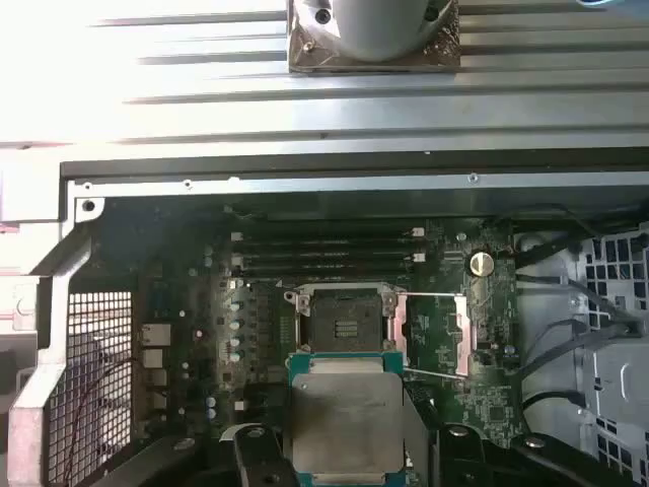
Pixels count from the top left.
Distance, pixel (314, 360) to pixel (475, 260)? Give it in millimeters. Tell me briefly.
It comes to 218 millimetres.
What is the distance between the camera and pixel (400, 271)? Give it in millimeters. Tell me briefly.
Roughly 335 millimetres from the viewpoint.
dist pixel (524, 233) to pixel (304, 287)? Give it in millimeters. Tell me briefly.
200 millimetres
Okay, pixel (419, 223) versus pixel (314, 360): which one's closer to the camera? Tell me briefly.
Should be pixel (314, 360).
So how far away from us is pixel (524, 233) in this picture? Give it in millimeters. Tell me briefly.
Pixel (524, 233) sits about 354 millimetres away.
